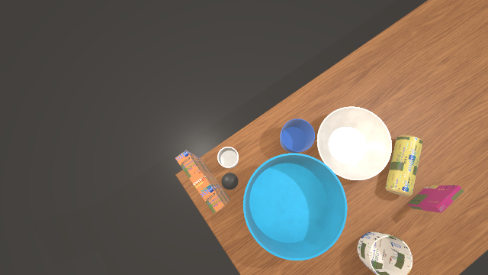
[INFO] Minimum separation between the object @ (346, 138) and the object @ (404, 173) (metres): 0.019
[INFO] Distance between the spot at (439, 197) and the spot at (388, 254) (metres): 0.168
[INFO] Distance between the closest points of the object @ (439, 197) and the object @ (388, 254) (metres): 0.089
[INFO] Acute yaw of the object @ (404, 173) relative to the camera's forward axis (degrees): 19
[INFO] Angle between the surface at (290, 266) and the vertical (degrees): 90
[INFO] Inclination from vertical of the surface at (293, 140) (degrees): 90
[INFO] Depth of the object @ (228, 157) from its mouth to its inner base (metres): 0.042
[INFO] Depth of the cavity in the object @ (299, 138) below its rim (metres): 0.057
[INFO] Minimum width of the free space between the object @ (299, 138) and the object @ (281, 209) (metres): 0.009
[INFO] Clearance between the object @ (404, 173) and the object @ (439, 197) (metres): 0.021
